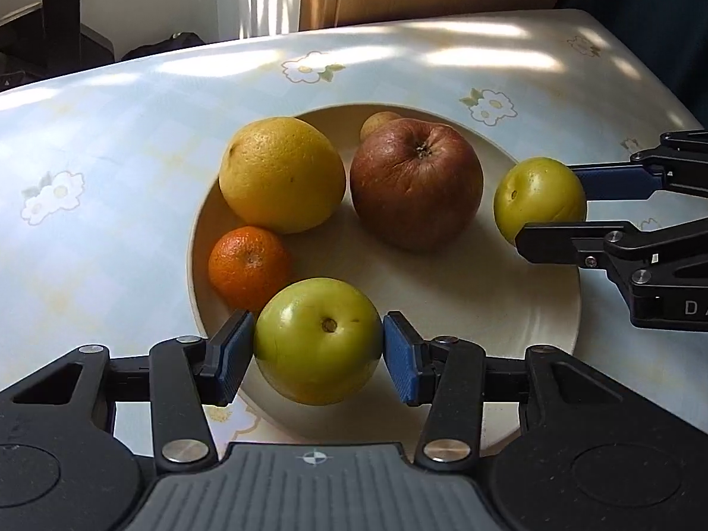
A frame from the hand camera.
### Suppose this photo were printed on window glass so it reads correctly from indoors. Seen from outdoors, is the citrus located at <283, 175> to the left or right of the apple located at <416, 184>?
right

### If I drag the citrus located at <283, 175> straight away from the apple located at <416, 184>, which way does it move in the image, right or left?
left

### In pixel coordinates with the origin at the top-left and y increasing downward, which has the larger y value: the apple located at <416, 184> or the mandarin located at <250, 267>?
the mandarin

